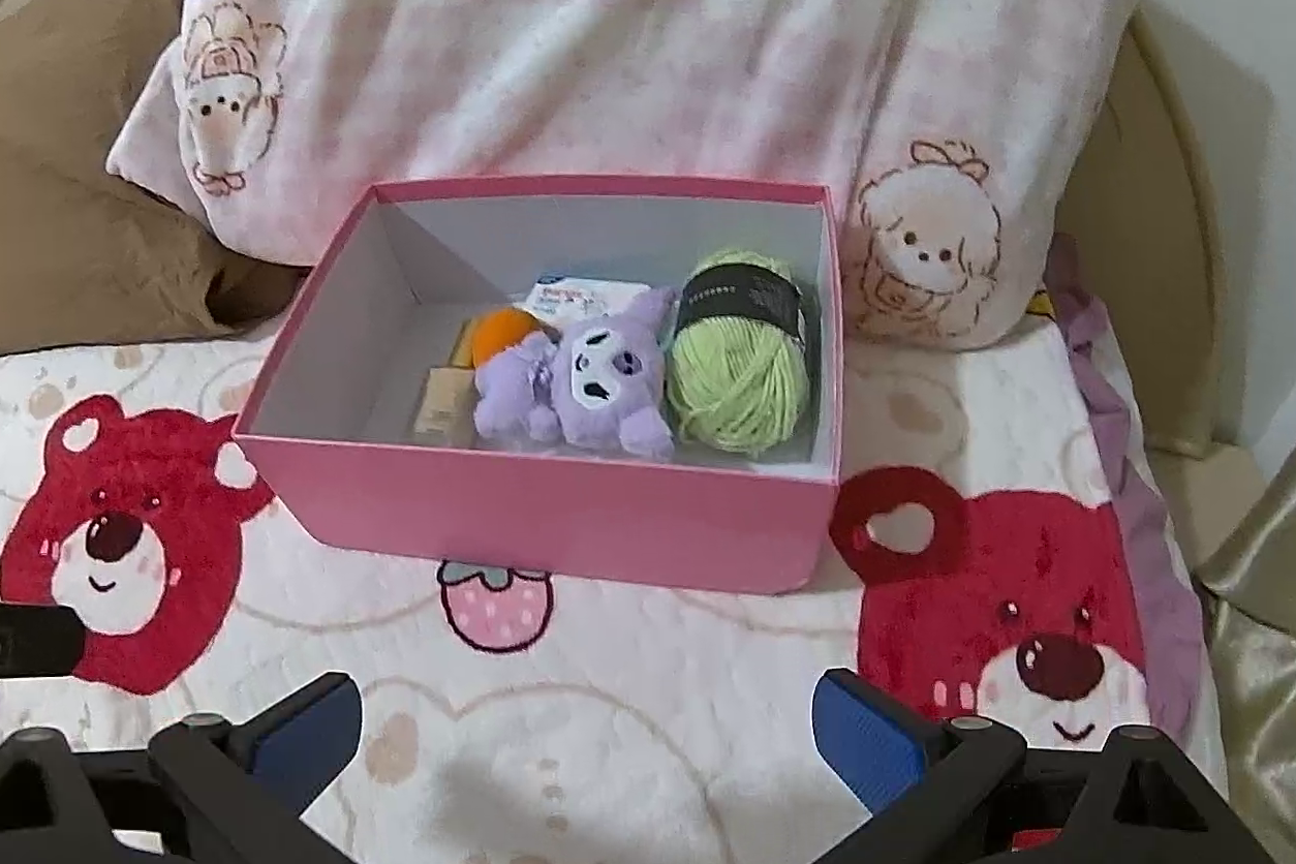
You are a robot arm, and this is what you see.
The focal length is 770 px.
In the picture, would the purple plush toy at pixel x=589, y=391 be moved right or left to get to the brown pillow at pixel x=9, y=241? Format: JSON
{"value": "left"}
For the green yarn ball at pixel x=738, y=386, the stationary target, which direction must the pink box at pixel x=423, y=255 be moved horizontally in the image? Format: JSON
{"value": "right"}
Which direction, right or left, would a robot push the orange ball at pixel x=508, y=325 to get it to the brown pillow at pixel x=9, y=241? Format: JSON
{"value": "left"}
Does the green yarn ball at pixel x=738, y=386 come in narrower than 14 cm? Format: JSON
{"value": true}
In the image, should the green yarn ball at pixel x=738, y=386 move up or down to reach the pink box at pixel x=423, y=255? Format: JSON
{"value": "up"}
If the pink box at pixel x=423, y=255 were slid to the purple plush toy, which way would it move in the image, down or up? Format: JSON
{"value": "down"}
